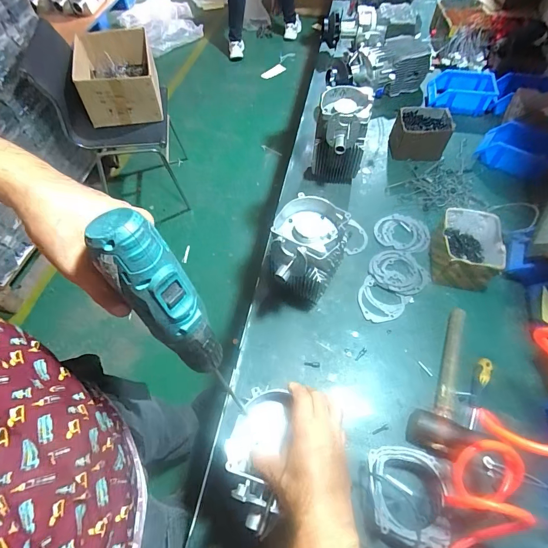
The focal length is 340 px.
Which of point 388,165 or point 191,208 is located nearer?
point 388,165

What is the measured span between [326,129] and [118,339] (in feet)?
4.09

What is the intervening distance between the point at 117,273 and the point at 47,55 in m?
1.58

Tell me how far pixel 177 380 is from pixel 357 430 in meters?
1.10

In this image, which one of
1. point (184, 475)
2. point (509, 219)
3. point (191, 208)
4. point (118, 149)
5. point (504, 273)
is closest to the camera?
point (504, 273)

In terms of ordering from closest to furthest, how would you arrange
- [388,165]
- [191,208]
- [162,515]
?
[162,515] < [388,165] < [191,208]

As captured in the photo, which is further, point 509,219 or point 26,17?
point 26,17

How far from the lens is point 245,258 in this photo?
1.72 meters

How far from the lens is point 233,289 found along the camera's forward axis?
1670 mm

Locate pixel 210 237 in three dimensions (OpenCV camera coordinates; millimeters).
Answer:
(-334, -194, 1801)

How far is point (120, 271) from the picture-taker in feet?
0.80

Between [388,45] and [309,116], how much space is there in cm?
34.4

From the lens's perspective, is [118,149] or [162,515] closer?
[162,515]

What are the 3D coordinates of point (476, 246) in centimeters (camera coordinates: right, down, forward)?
(46.6, -6.3, 78.6)

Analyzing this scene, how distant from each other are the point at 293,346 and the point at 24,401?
19.94 inches

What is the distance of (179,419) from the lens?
104.1cm

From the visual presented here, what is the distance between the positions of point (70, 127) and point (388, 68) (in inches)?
48.55

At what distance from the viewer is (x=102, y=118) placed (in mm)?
1424

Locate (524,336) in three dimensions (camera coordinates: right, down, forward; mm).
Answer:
(514, 128, 701)

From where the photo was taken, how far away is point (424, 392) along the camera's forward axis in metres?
0.65

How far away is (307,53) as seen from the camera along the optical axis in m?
2.51

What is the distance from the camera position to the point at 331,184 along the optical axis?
3.105ft

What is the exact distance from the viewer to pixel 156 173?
1.99 m
